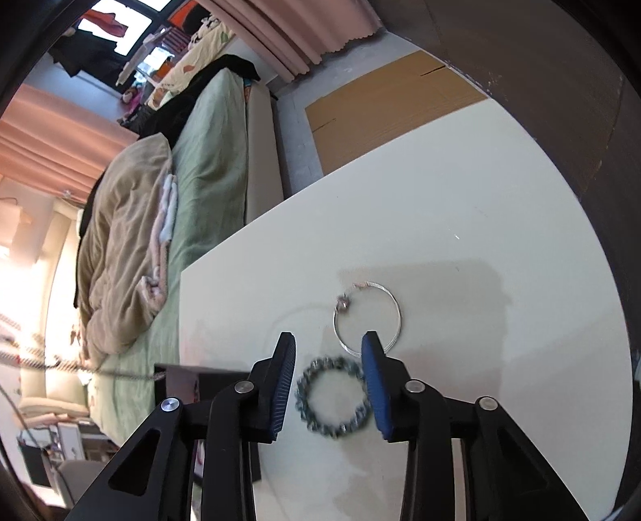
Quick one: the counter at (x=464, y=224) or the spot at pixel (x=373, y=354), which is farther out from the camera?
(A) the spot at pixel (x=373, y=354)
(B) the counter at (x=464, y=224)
(B) the counter at (x=464, y=224)
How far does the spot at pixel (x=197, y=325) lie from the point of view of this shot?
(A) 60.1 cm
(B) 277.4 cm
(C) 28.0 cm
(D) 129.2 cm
(C) 28.0 cm
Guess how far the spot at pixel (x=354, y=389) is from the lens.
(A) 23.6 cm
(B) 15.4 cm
(B) 15.4 cm
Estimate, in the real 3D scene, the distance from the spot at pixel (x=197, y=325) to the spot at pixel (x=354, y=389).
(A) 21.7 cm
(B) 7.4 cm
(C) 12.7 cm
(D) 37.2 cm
(A) 21.7 cm
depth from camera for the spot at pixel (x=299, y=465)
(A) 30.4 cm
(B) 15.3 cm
(B) 15.3 cm
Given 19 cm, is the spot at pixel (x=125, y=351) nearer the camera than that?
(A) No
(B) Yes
(A) No
